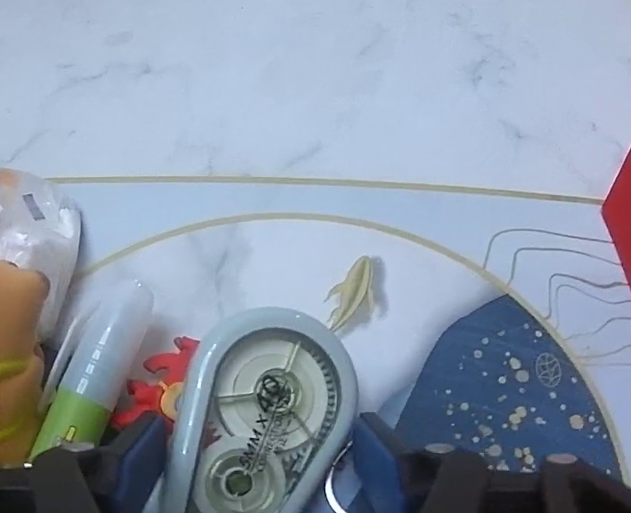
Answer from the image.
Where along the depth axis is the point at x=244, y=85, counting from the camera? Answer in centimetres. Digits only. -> 28.4
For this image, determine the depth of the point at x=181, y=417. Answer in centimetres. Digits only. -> 14.5
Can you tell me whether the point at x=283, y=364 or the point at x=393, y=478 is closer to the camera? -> point at x=393, y=478
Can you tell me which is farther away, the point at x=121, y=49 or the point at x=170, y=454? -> point at x=121, y=49
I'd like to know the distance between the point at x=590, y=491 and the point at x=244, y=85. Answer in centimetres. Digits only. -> 25.6
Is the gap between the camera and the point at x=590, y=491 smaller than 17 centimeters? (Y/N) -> Y
